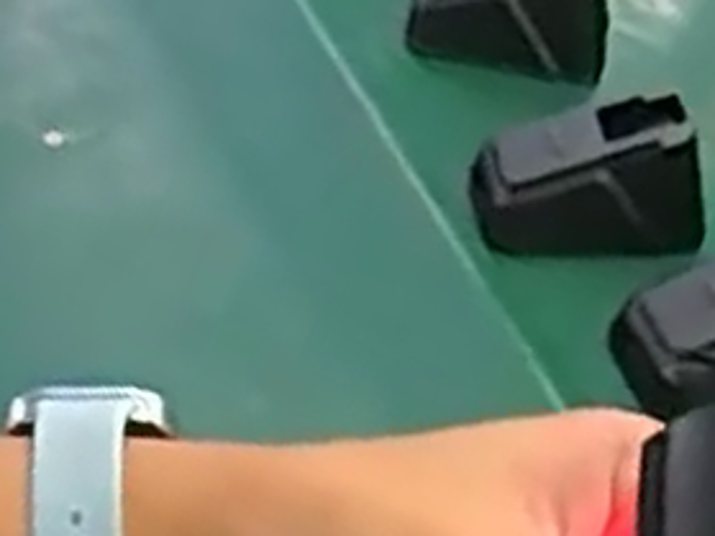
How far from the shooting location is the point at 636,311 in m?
0.552

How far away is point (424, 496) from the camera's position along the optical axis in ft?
1.278

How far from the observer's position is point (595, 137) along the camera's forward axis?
0.582 meters

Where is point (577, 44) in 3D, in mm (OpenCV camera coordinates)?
(74, -76, 646)

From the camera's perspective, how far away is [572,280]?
0.589 m

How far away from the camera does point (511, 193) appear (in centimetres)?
58.2

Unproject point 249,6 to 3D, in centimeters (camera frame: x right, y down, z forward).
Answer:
(-3.9, -9.5, 67.3)

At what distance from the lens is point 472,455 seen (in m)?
0.400

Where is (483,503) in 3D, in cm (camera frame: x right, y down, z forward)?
(2.5, 4.8, 38.7)

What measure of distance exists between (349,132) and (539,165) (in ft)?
0.240

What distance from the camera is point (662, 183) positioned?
23.03 inches

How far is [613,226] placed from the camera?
58.9cm

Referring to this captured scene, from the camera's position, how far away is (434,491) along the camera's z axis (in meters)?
0.391
